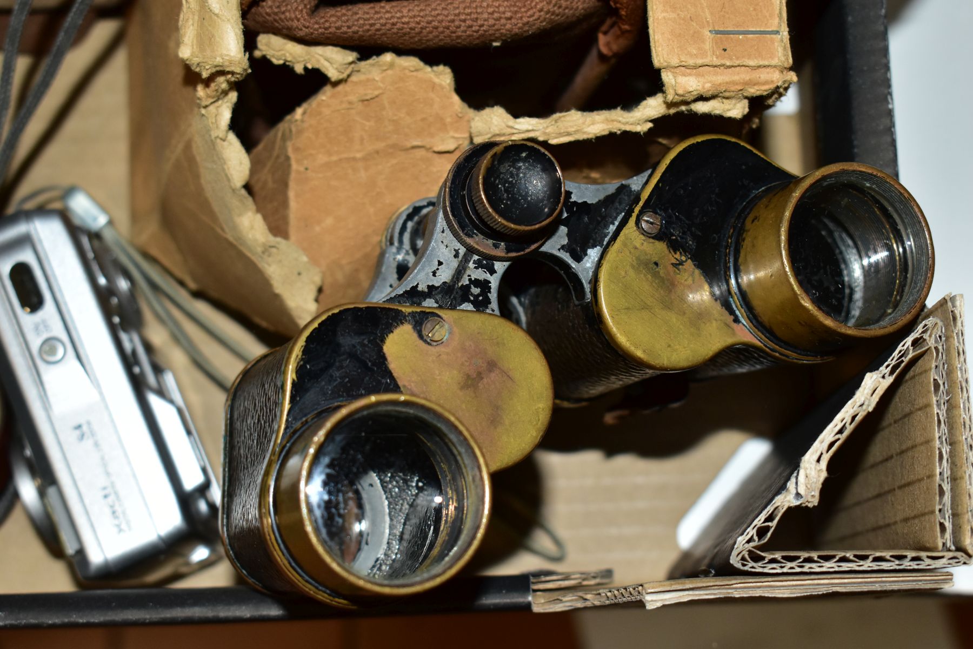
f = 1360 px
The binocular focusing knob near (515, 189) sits 284 mm from the camera.
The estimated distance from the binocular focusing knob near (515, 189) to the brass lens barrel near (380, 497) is 70 mm.
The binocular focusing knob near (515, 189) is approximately 20 mm in width.
